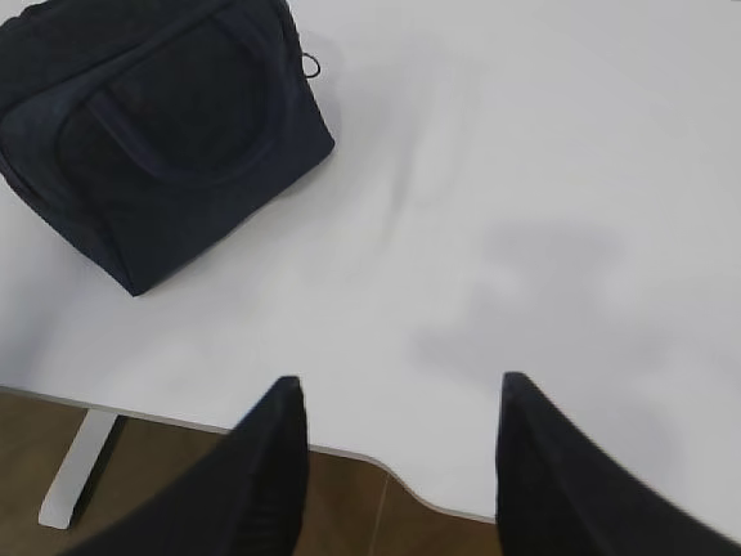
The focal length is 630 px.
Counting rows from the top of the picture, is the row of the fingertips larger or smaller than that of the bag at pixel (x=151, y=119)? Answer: larger
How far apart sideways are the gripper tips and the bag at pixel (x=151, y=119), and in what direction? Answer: 15.9cm left
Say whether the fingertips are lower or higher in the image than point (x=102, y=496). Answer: higher
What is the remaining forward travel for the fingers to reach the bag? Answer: 33.8cm
